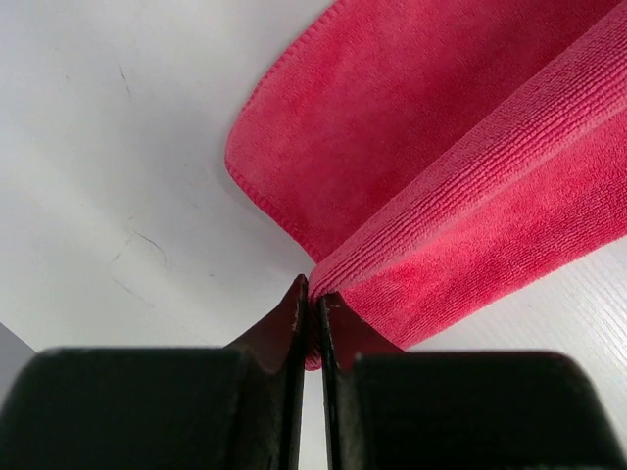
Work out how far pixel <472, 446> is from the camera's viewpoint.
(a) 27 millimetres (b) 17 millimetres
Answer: (a)
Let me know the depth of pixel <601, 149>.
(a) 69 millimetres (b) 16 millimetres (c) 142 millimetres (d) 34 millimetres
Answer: (c)
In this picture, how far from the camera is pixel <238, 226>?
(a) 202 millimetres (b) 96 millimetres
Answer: (a)
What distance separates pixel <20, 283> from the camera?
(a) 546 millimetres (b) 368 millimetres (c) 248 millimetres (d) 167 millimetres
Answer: (c)
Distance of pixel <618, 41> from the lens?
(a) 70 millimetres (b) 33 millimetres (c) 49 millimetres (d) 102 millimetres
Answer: (d)
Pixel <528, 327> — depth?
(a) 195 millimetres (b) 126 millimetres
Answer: (a)
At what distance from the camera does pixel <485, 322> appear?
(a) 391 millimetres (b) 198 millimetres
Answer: (b)
